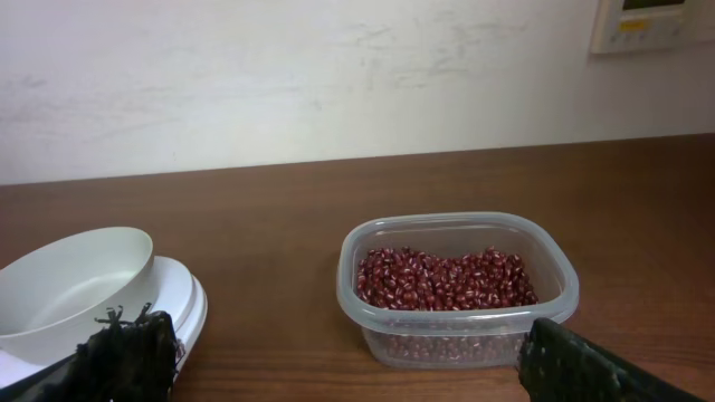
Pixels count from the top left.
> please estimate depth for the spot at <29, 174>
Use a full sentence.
Measured from the camera, the spot at <29, 174> is 66.2 cm away.
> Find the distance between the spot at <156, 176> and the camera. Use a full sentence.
The camera sees the spot at <156, 176> at a depth of 63.9 cm.
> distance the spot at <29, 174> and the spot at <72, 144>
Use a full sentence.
As the crow flies, the spot at <29, 174> to the spot at <72, 144> is 11.8 cm.
